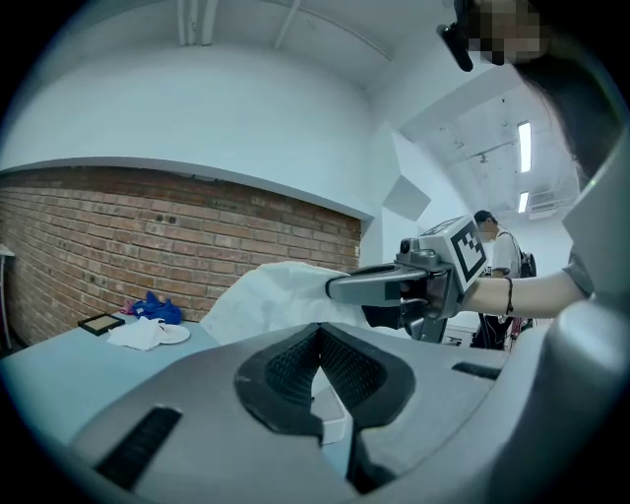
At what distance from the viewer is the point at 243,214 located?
2.222 feet

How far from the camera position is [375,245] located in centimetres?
87.0

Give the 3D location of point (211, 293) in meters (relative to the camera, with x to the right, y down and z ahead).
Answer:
(-0.472, 0.193, 0.574)

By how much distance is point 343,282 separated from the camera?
154mm

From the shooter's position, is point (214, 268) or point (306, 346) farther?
point (214, 268)

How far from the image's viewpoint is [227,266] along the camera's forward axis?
2.044ft

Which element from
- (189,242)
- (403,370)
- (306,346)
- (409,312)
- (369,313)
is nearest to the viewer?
(403,370)

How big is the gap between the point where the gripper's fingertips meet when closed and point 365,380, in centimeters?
5.7

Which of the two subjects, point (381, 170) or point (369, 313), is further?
point (381, 170)

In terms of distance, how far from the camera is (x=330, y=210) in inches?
35.76

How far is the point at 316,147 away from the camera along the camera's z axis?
0.758m

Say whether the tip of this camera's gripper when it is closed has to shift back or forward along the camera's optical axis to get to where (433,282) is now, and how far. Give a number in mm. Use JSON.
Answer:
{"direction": "forward", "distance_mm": 23}

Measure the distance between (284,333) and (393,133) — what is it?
4.190ft

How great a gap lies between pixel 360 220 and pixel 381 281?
0.936 m

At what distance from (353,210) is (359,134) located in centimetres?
70.3

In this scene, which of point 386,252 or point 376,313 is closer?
point 376,313

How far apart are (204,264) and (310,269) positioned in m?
0.642

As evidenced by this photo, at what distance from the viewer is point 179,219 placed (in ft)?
1.759

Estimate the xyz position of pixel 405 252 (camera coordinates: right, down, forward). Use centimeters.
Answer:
(12.1, 0.2, 18.4)

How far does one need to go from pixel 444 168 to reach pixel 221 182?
3.258 m

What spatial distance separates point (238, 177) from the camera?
0.591m

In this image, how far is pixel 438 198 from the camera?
150.4 cm

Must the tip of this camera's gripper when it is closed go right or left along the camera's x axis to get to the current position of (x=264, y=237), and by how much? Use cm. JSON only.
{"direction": "left", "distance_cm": 26.6}

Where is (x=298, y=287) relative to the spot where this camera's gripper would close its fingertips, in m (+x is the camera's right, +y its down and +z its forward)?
(-0.028, -0.011, 0.058)

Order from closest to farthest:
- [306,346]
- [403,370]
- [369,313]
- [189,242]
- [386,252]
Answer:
[403,370], [306,346], [369,313], [189,242], [386,252]

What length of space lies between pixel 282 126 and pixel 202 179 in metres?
0.512

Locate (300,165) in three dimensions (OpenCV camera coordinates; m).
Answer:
(-0.079, -0.436, 0.697)
